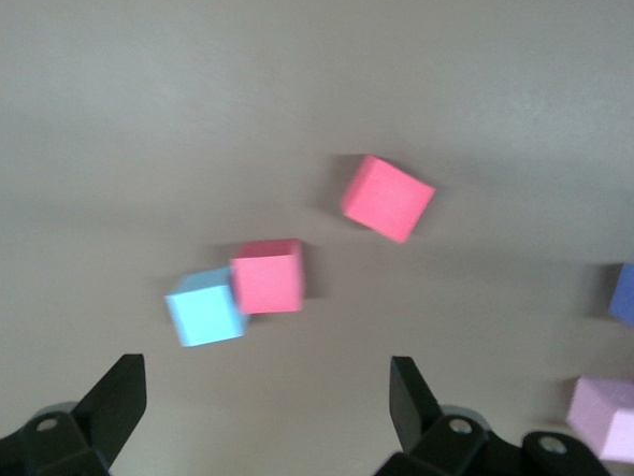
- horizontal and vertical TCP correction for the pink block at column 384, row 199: Right 3.7 inches, then up 2.5 inches.
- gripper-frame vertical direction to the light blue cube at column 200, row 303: Down.
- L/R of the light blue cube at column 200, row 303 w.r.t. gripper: Left.
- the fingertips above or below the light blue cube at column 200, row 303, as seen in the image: Below.
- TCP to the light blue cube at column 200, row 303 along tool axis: 10.2 inches.
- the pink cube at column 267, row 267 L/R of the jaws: Left.
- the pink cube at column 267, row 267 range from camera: 16.3 inches.
